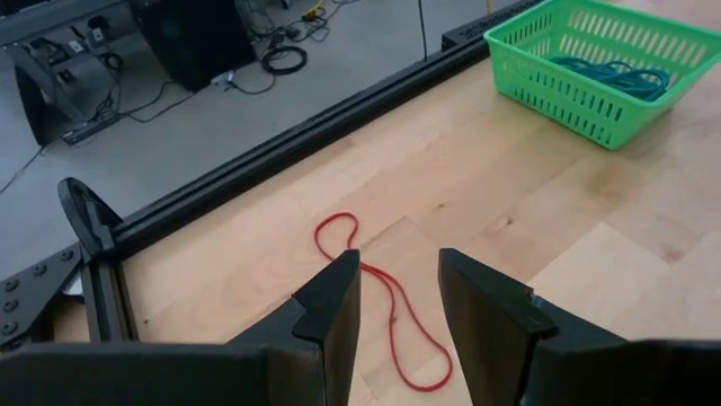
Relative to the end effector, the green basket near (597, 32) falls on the right.
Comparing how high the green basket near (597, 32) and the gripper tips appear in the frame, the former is higher.
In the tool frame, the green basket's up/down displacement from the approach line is 9.4 cm up.
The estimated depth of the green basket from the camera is 34.0 cm.
